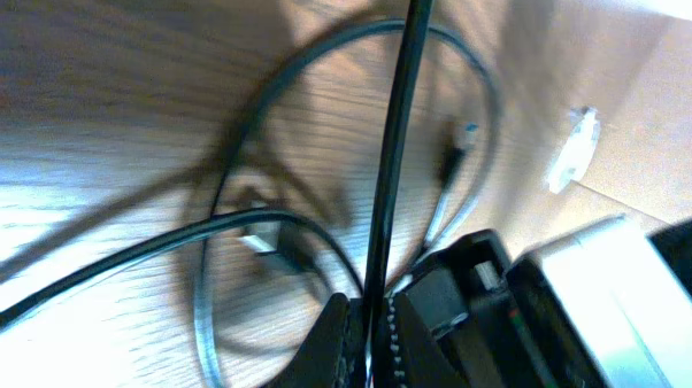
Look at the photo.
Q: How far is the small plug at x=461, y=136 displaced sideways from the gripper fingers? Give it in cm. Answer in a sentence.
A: Relative to the jaws, the side-to-side position of the small plug at x=461, y=136 is 5.4 cm right.
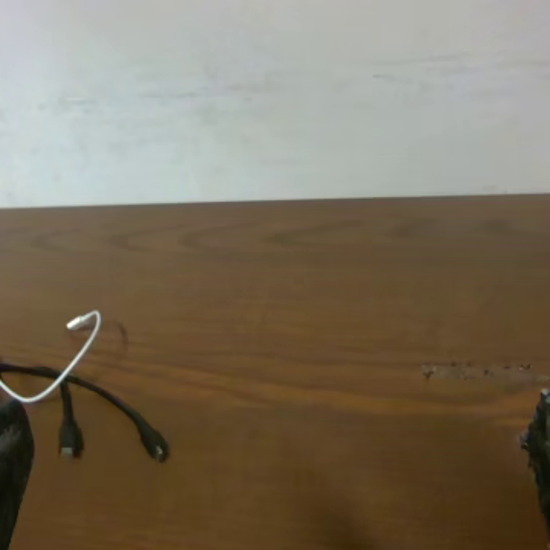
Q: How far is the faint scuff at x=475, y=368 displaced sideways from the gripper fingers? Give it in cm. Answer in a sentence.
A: Relative to the jaws, the side-to-side position of the faint scuff at x=475, y=368 is 13.9 cm right.
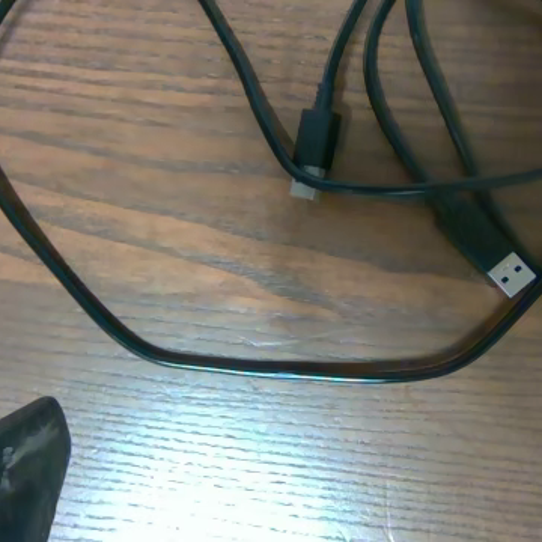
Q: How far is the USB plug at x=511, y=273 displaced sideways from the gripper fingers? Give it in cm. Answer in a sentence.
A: Relative to the jaws, the side-to-side position of the USB plug at x=511, y=273 is 7.7 cm right.
